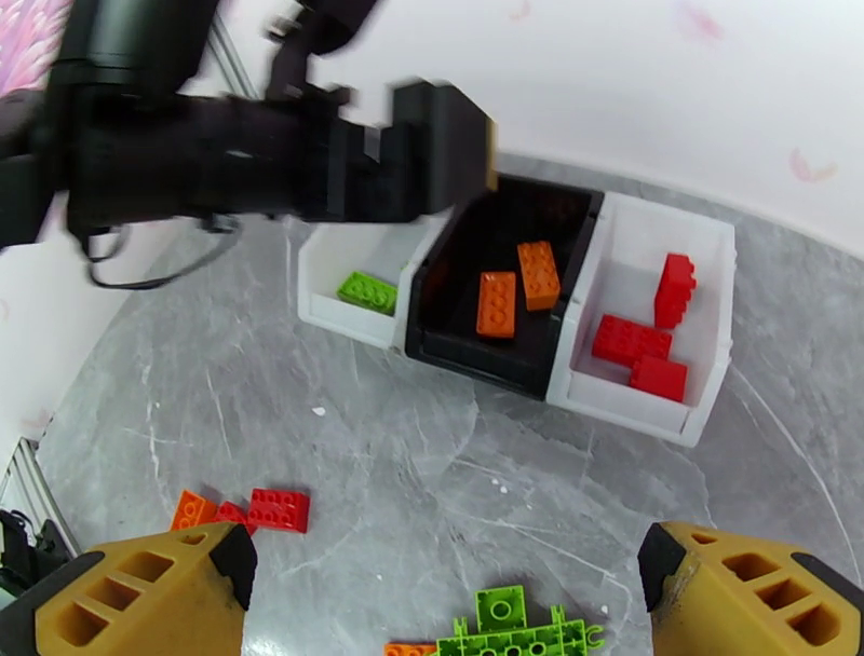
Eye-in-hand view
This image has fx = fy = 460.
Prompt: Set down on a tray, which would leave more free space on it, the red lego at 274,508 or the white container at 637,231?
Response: the red lego

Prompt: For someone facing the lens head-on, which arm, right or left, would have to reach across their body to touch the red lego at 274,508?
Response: left

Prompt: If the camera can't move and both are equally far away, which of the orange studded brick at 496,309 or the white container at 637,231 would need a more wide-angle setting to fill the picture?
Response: the white container

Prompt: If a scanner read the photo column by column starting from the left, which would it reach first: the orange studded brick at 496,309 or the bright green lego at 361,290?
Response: the bright green lego

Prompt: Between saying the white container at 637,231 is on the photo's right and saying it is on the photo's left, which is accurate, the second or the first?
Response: the first

